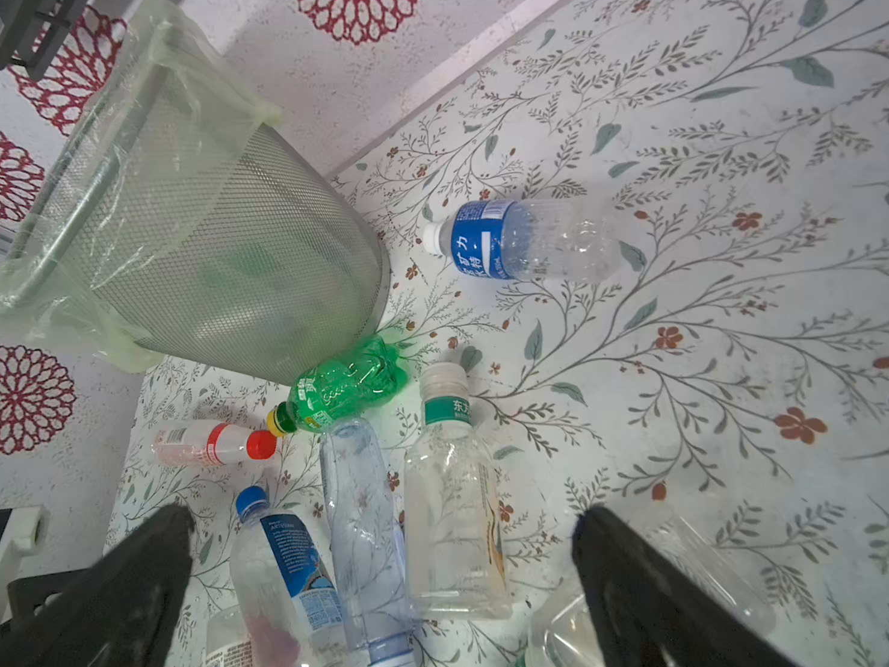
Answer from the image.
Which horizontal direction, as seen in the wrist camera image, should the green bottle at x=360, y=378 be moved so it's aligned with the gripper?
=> right
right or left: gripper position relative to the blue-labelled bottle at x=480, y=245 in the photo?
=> left
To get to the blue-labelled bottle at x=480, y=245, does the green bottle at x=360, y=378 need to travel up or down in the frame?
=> up
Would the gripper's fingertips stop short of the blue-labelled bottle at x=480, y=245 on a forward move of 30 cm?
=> no
